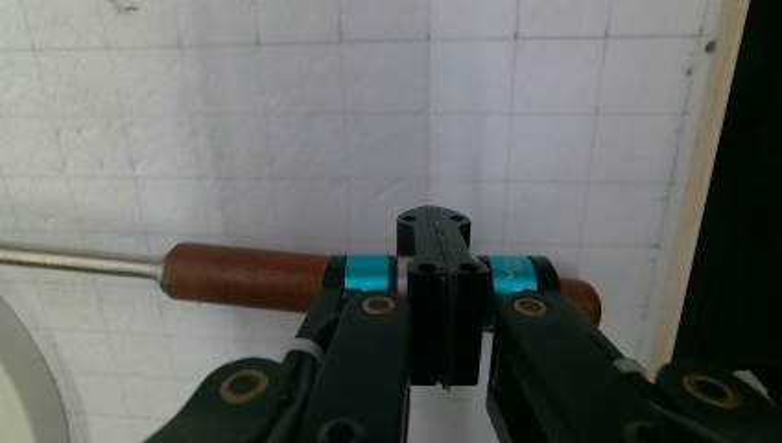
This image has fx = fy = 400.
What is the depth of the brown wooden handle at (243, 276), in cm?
11.6
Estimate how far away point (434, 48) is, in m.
0.110
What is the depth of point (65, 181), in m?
0.132
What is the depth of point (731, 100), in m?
0.214
